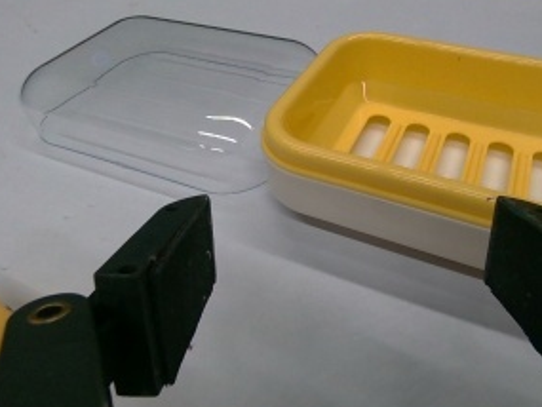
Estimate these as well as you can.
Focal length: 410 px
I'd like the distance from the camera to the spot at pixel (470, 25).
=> 25.6 centimetres
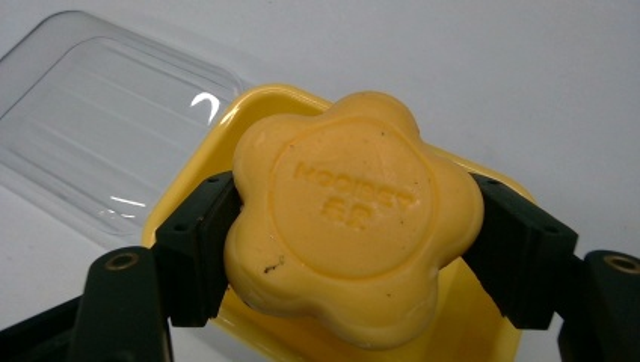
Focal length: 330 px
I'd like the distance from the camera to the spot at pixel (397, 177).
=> 6.4 centimetres
